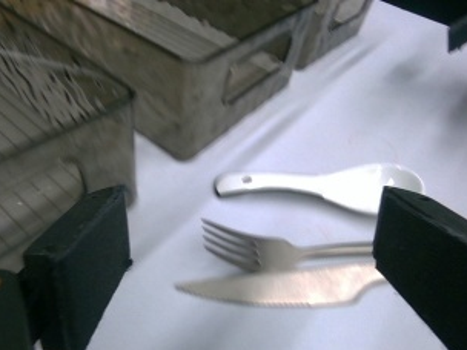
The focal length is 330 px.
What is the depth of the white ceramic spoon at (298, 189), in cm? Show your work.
True span ≈ 13.5 cm
Edges: (215, 189), (423, 189)
Span in pixels = 423 - 215 = 208 px
Depth = focal length · true span / span in pixels = 330 · 13.5 / 208 = 21.4 cm
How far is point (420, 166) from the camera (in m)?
0.266
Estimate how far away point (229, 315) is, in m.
0.170
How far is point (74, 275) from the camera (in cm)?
6.7
